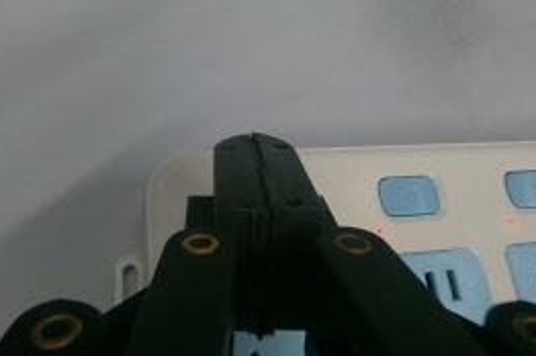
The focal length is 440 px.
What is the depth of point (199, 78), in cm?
16.1
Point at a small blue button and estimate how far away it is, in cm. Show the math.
Position in the image: (408, 193)
Edges: (409, 176), (409, 215)
Apparent size = 215 - 176 = 39 px
Real size ≈ 1.1 cm
Distance from the camera = focal length * real size / apparent size = 440 * 1.1 / 39 = 12.4 cm
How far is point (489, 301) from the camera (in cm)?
11.9
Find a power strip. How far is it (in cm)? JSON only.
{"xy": [508, 219], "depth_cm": 12.8}
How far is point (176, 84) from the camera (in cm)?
15.9
